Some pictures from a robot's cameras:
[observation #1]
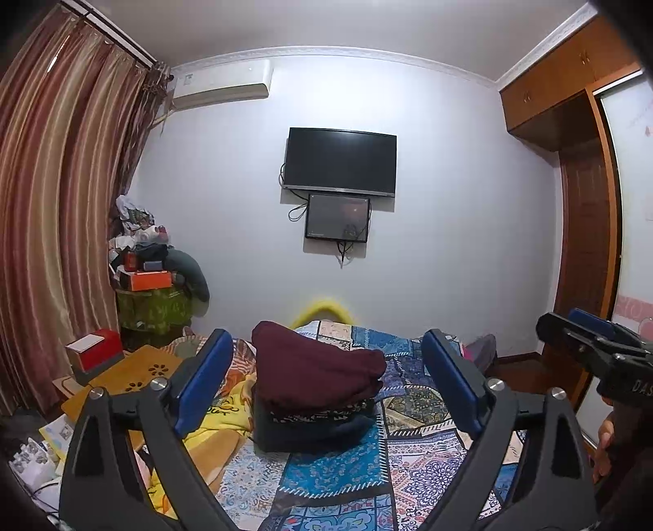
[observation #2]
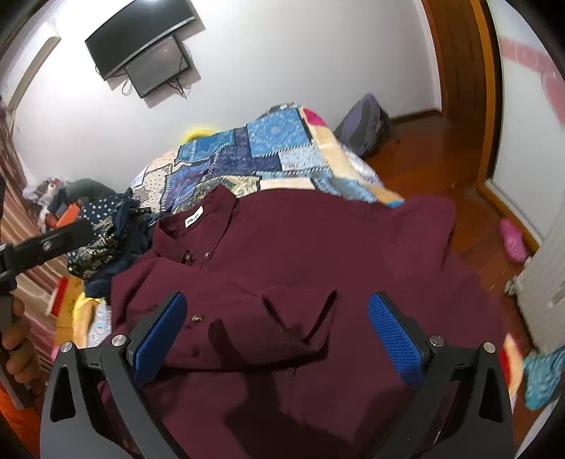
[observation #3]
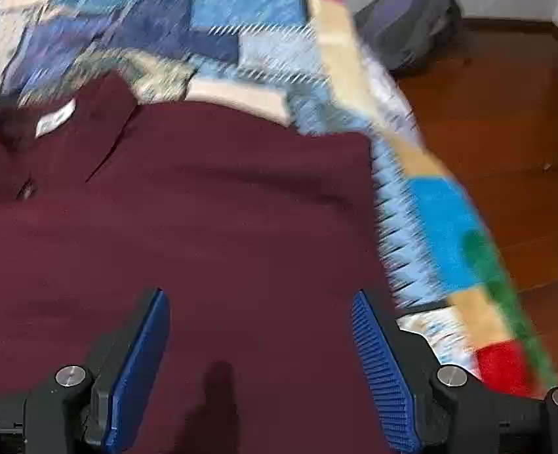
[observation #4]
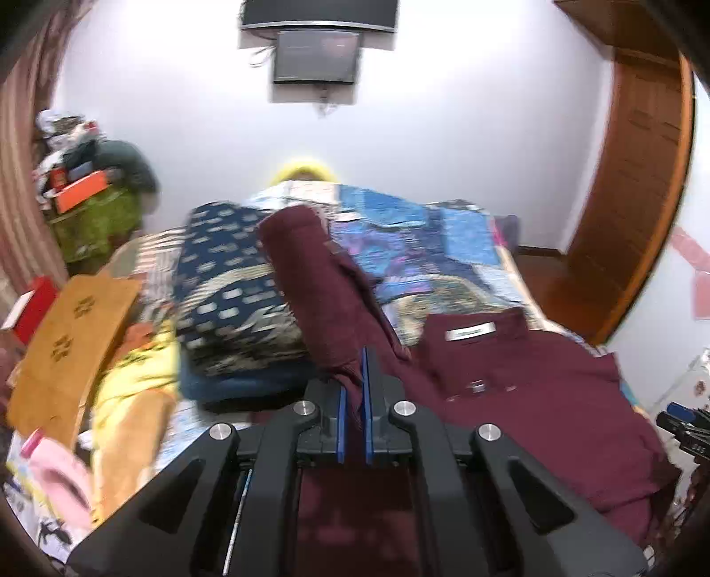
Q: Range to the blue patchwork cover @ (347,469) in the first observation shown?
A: ~0.38 m
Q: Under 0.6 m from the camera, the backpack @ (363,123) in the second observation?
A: No
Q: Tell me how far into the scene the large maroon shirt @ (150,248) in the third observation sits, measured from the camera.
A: ~0.22 m
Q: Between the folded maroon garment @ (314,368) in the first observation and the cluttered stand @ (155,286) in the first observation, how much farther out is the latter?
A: ~0.74 m
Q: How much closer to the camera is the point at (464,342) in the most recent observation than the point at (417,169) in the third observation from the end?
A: 0.72 m
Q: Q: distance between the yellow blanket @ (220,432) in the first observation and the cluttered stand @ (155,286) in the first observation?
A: ~1.13 m
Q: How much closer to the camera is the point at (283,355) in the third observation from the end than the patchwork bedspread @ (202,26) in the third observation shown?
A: 0.47 m
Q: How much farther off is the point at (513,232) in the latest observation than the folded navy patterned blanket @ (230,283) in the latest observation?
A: ~1.14 m
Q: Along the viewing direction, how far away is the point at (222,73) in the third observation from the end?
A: ~1.11 m
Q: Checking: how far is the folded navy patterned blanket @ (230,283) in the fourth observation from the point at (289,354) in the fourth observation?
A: ~0.09 m
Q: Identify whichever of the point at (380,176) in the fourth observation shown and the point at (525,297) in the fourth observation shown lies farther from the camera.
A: The point at (380,176) in the fourth observation shown
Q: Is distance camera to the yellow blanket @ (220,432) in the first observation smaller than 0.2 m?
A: No
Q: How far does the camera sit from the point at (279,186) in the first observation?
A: ~1.62 m
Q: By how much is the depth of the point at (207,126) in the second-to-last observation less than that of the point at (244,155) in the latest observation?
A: 0.90 m
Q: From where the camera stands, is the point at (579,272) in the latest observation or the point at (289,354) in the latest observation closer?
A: The point at (289,354) in the latest observation
